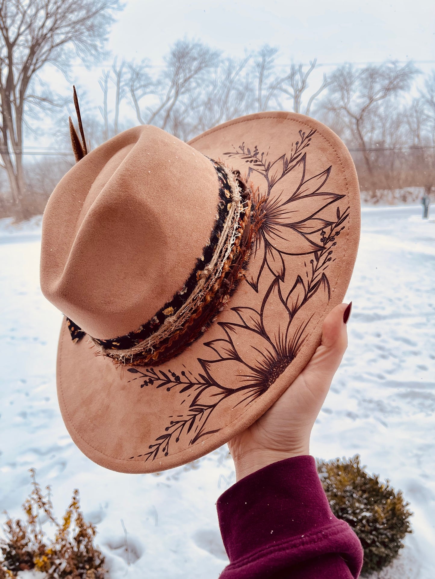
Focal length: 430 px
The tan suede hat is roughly 34 cm across.
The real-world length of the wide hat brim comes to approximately 35 cm.
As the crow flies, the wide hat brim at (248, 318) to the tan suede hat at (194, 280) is 6 cm.
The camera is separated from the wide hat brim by 36 cm.
